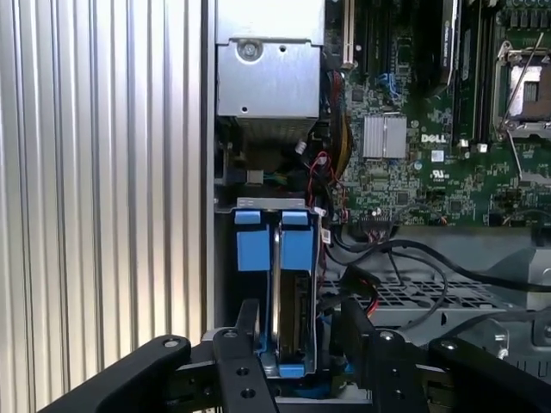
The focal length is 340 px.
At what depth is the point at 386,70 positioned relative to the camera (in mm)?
345

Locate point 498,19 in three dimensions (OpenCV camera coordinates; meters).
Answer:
(0.225, -0.194, 0.341)

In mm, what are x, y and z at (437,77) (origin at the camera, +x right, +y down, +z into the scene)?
(139, -114, 290)

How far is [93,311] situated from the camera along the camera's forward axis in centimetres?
38.9

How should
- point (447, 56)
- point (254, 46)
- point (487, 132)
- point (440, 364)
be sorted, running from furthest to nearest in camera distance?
point (487, 132) → point (447, 56) → point (254, 46) → point (440, 364)

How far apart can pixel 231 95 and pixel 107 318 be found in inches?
12.47

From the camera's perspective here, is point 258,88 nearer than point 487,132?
Yes

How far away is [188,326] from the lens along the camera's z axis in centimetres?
39.1

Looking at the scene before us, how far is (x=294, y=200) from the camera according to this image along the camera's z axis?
0.731 ft

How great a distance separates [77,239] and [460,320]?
1.301 ft

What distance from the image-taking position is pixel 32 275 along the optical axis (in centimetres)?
38.5

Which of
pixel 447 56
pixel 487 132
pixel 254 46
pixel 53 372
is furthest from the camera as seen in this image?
pixel 53 372

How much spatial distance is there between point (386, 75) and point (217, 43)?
7.89 inches

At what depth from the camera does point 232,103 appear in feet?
0.680

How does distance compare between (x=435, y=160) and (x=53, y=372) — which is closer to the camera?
(x=435, y=160)

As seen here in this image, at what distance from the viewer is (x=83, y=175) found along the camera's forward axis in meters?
0.373

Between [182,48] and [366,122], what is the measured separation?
0.212 metres

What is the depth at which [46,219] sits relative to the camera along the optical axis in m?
0.378

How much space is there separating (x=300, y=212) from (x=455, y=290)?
0.211 metres

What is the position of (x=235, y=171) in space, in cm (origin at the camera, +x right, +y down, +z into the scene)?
(-2.8, -2.7, 23.6)

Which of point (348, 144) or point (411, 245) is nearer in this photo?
point (348, 144)

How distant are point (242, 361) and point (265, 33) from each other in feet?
0.608

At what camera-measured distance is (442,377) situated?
10.1cm
